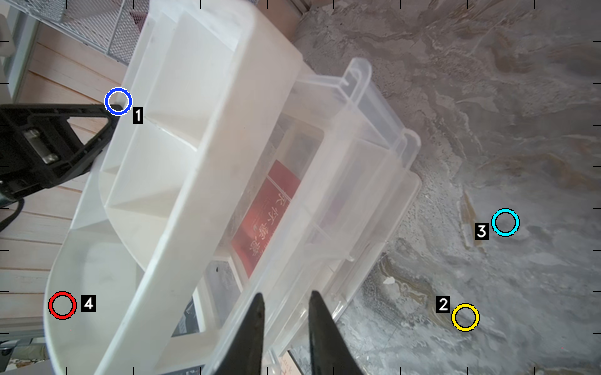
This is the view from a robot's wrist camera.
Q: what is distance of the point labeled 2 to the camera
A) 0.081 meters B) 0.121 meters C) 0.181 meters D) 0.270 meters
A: C
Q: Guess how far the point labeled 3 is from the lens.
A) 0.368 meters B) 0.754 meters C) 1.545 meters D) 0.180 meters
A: D
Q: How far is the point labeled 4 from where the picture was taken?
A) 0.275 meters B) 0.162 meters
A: B
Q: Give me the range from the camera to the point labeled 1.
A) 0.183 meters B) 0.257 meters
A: A
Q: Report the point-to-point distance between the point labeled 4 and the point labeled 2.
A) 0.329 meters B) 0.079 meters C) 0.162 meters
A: A
